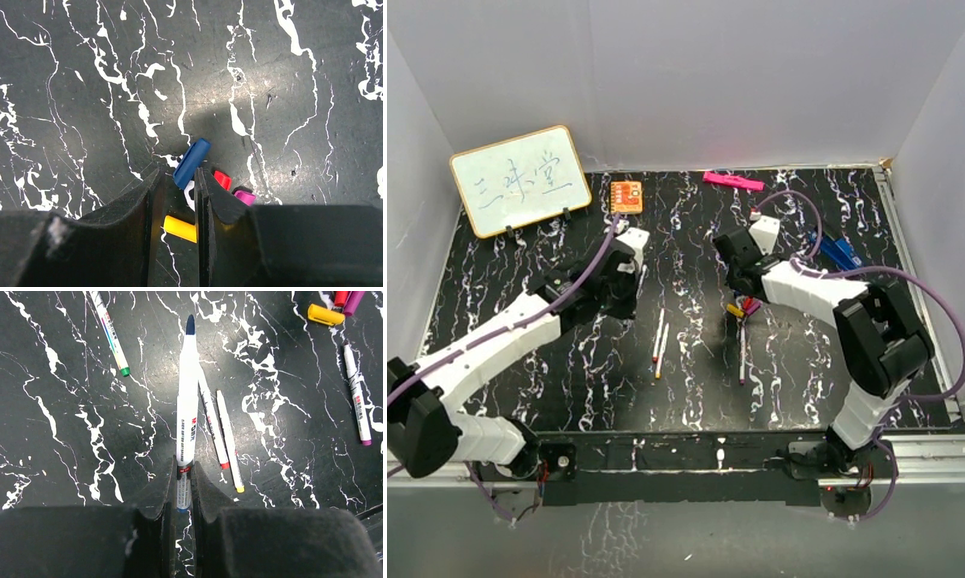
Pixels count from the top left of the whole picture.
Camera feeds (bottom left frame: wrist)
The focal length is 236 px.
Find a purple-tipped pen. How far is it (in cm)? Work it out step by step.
Position in the image: (357, 395)
Endpoints: (346, 344), (367, 445)
Apparent size = sqrt((367 - 346)^2 + (445 - 344)^2) = 103 px
Real size: about 12.9 cm
Depth = focal length * real size / apparent size = 236 * 12.9 / 103 = 29.6 cm
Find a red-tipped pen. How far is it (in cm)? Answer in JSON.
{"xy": [212, 425], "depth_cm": 27.6}
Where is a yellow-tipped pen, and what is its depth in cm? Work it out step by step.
Position in the image: (230, 443)
Endpoints: (218, 390), (240, 492)
Apparent size = sqrt((240 - 218)^2 + (492 - 390)^2) = 104 px
Real size: about 12.8 cm
Depth = focal length * real size / apparent size = 236 * 12.8 / 104 = 29.0 cm
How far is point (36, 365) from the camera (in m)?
0.260
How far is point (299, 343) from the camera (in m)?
0.278
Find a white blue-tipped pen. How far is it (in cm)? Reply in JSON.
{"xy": [187, 404], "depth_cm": 10.8}
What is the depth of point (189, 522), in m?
0.302
